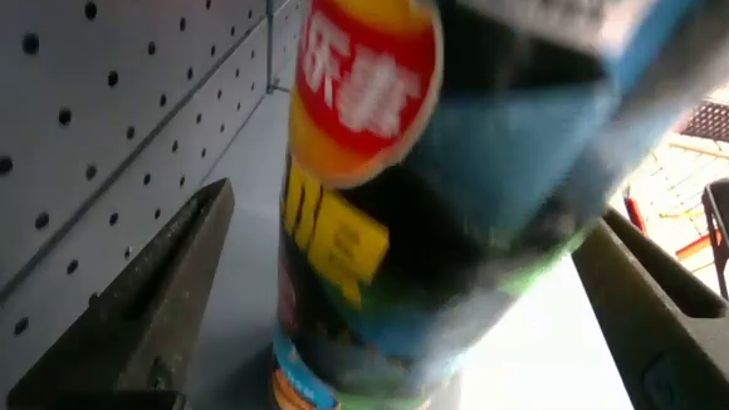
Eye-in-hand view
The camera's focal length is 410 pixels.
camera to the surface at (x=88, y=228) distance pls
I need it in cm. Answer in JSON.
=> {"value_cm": 15.5}
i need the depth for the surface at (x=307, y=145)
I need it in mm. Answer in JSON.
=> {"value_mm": 69}
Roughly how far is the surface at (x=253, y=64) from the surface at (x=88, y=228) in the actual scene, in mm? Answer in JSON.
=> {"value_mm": 167}
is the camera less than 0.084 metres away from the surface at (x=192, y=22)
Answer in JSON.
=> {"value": false}
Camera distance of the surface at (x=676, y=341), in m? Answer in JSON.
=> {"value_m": 0.074}
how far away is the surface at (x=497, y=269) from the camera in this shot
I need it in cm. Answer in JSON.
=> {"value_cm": 6.5}
